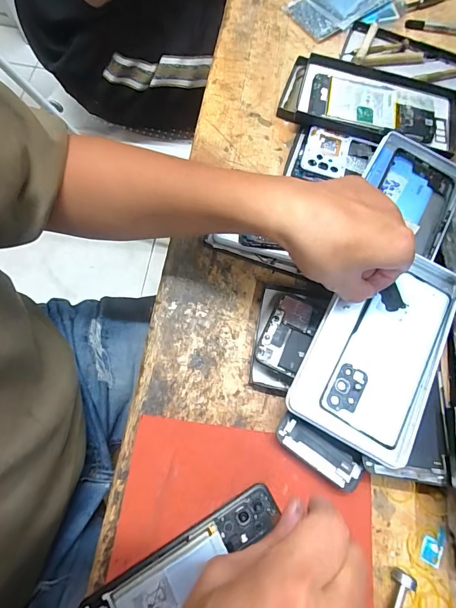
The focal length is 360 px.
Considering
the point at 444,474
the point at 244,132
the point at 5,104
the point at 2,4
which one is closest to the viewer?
the point at 5,104

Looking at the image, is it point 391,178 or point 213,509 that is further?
point 391,178

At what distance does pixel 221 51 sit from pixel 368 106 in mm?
204

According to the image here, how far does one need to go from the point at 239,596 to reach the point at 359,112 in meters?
0.452

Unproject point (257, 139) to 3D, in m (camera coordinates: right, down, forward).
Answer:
(0.036, -0.198, 0.418)

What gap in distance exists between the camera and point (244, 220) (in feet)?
0.816

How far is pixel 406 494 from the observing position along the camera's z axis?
1.045 feet

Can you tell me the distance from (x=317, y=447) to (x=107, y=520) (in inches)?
6.97

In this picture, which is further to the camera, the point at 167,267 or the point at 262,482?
the point at 167,267

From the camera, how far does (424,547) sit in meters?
0.306

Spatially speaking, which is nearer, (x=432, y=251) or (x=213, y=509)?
(x=213, y=509)

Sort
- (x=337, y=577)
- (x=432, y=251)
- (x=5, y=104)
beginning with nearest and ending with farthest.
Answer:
(x=337, y=577), (x=5, y=104), (x=432, y=251)

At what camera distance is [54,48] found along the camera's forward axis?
56.5 cm

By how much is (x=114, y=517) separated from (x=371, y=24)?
0.630m

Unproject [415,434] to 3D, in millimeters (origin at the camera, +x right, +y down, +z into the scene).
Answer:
(153, 105, 298)

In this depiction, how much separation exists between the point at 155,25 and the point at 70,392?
0.540 metres

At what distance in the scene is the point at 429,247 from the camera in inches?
13.87

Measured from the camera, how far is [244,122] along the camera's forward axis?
0.423 metres

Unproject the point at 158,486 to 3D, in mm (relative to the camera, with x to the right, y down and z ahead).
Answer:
(-56, 148, 308)

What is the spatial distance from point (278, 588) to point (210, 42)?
680 mm

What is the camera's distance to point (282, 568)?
173 mm

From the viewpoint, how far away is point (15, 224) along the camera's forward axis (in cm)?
28.5

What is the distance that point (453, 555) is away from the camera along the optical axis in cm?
30.7
